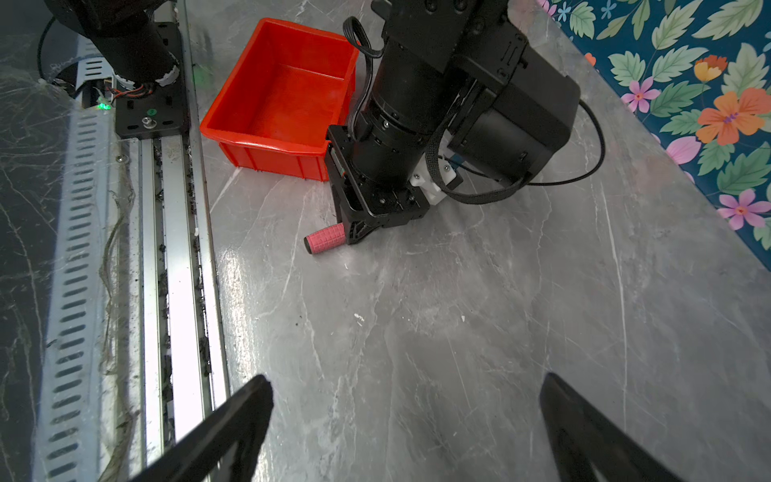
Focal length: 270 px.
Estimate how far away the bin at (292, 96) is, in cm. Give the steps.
Real size ≈ 20.5 cm
Edges: (258, 170), (304, 25)
Size in pixels = √((304 - 258)² + (170 - 25)²) = 152 px
Distance from the camera = focal length × real size / size in pixels = 270 × 20.5 / 152 = 36.4 cm
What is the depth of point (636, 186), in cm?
44.8
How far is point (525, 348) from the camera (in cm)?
30.8
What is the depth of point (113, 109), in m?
0.35
